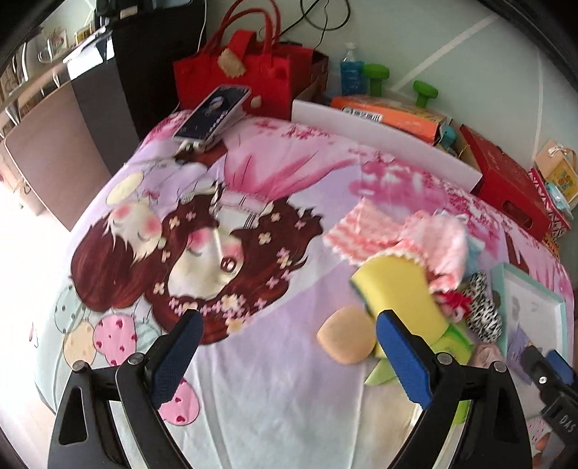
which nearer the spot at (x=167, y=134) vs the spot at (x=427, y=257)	the spot at (x=427, y=257)
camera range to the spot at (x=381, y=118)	369 millimetres
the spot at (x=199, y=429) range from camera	128 millimetres
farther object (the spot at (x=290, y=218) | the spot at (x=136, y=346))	the spot at (x=290, y=218)
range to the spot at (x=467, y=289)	199 millimetres
